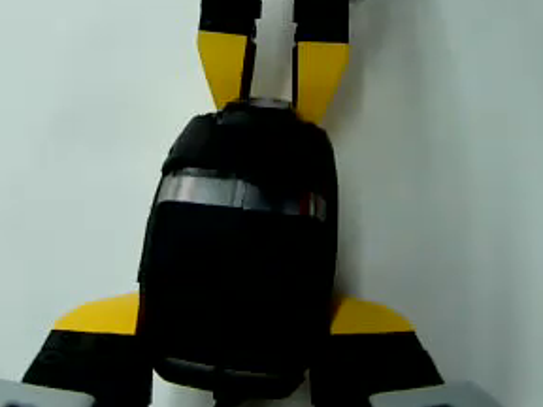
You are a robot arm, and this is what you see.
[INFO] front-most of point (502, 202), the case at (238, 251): the case at (238, 251)
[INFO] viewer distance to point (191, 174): 9.1 cm
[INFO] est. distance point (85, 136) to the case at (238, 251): 13.5 cm
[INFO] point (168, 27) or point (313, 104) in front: point (313, 104)
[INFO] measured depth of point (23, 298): 15.4 cm
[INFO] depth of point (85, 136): 18.3 cm
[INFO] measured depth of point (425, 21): 21.1 cm
